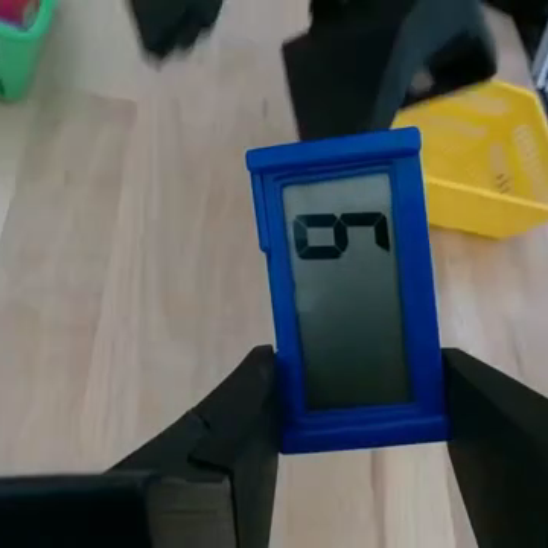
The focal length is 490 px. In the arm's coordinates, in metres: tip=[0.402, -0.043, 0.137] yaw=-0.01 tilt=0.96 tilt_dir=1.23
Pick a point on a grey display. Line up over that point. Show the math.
Grey display: pixel (346, 282)
Going straight down, the gripper lands at: (357, 364)
Gap right in the image ≈ -0.010 m
Gap up in the image ≈ 0.012 m
Image right, in the arm's axes = (cos(yaw), sin(yaw)) = (cos(-0.01), sin(-0.01)) = (1.000, -0.010)
Image up, in the arm's axes = (-sin(yaw), cos(yaw)) = (0.010, 1.000)
Move = gap right * image right + gap up * image up = -0.010 * (1.000, -0.010) + 0.012 * (0.010, 1.000) = (-0.010, 0.012) m
Target = tip + move = (0.402, -0.043) + (-0.010, 0.012) = (0.392, -0.031) m
Length of the move = sqrt((-0.010)^2 + 0.012^2) = 0.016 m
Lined up before moving (within 0.02 m)? 0.016 < 0.02, so yes
